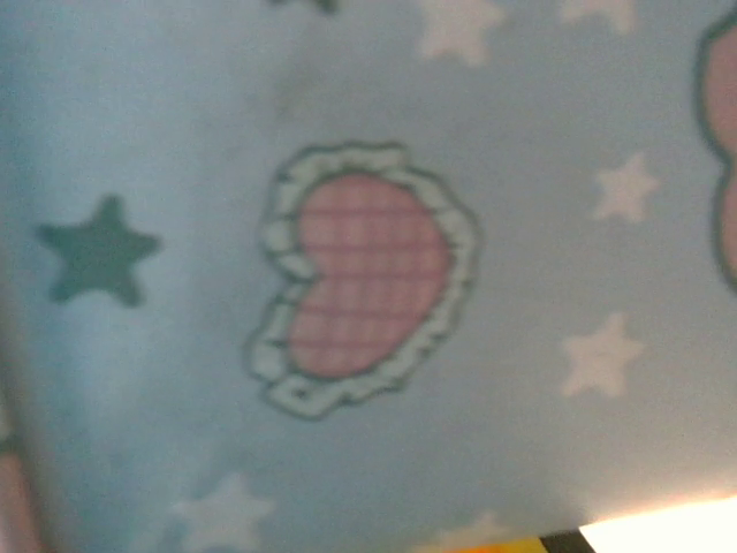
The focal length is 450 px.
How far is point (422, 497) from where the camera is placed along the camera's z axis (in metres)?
0.054

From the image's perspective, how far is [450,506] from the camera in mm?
55

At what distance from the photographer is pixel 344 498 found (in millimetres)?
53

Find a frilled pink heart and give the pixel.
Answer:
(369, 289)

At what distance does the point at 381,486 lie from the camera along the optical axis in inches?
2.11

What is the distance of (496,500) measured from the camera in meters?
0.056
